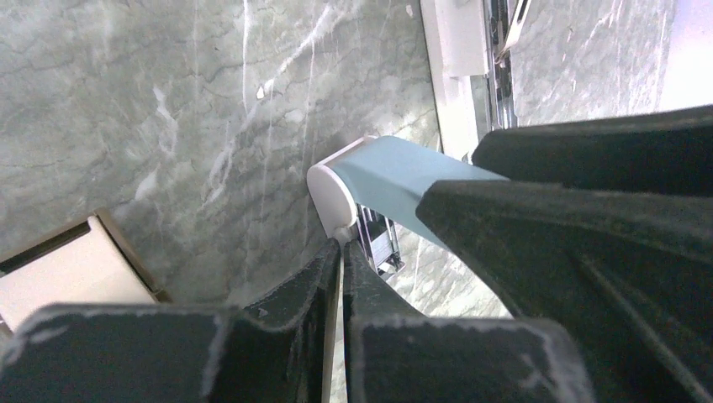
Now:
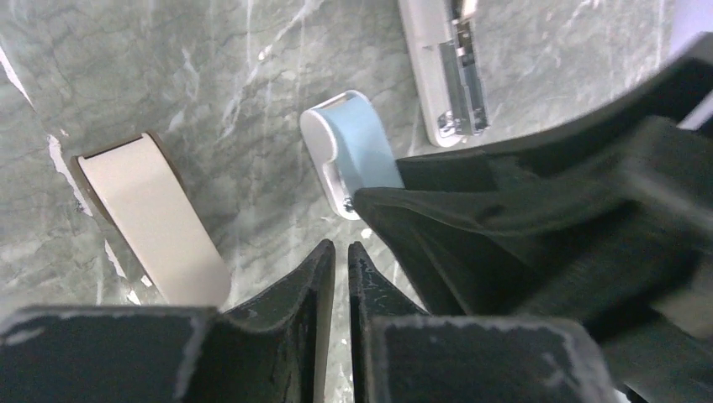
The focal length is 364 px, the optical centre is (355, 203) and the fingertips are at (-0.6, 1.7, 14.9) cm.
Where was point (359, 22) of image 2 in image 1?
[379, 47]
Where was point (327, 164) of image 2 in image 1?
[339, 228]
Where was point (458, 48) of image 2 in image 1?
[495, 80]
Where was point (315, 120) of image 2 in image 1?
[326, 176]
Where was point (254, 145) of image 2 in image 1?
[250, 207]
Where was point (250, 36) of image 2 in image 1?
[246, 68]
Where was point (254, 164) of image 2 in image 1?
[249, 231]
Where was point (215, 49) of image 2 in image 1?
[200, 87]
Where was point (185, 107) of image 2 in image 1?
[158, 167]
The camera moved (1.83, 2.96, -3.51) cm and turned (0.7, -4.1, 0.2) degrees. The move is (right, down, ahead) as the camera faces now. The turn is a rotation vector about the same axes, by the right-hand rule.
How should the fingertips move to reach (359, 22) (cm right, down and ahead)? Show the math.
In image 1: (379, 47)
Lens distortion: small
Corrected for the turn = (379, 47) rotated by (-0.7, 4.1, -0.2) degrees = (405, 51)
Parallax in x = 405 - 359 = 46 px
Pixels from centre = 405 - 355 = 50 px
Depth = (focal length * move right - pixels from centre * move ahead) / parallax = (364 * 1.83 - 50 * (-3.51)) / 46 = (666.12 - (-175.5)) / 46 = 841.62 / 46 = 18.3 cm
Right of the camera = (x - centre x) * depth / focal length = (359 - 355) * 18.3 / 364 = 0.2 cm
Down from the camera = (y - centre y) * depth / focal length = (22 - 203) * 18.3 / 364 = -9.1 cm
From the fingertips = (right, down, depth) - fingertips = (0.2, -9.1, 18.3) - (-0.6, 1.7, 14.9) = (0.8, -10.8, 3.4) cm
Between the fingers? no
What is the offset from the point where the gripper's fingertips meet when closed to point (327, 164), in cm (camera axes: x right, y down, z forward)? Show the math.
In image 1: (339, 228)
Lens distortion: small
Corrected for the turn = (339, 228) rotated by (-0.7, 4.1, -0.2) degrees = (365, 232)
Parallax in y = 232 - 164 = 68 px
Pixels from centre = 232 - 203 = 29 px
Depth = (focal length * move down - pixels from centre * move ahead) / parallax = (364 * 2.96 - 29 * (-3.51)) / 68 = (1077.44 - (-101.79)) / 68 = 1179.23 / 68 = 17.3 cm
Right of the camera = (x - centre x) * depth / focal length = (327 - 355) * 17.3 / 364 = -1.3 cm
Down from the camera = (y - centre y) * depth / focal length = (164 - 203) * 17.3 / 364 = -1.9 cm
From the fingertips = (right, down, depth) - fingertips = (-1.3, -1.9, 17.3) - (-0.6, 1.7, 14.9) = (-0.7, -3.6, 2.4) cm
Between the fingers? no
